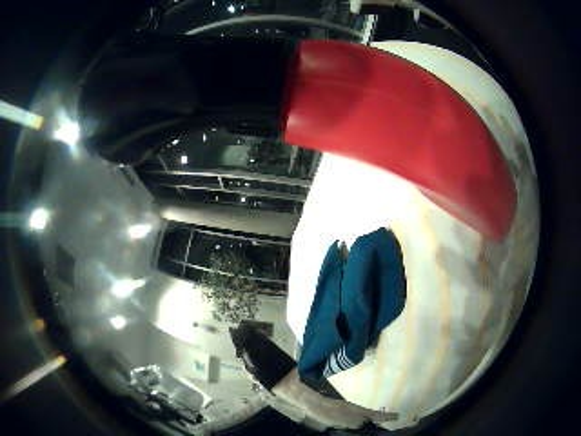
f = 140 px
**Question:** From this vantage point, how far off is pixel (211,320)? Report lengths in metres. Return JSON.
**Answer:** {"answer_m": 2.395}

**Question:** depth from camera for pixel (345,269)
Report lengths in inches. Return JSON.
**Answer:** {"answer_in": 9.8}

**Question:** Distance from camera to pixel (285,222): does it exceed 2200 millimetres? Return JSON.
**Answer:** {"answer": true}

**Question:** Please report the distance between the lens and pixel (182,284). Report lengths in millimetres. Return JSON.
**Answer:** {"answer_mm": 2751}

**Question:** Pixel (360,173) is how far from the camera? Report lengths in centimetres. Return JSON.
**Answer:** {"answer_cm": 36.5}

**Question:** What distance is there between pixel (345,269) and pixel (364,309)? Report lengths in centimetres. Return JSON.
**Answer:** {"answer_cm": 8.6}

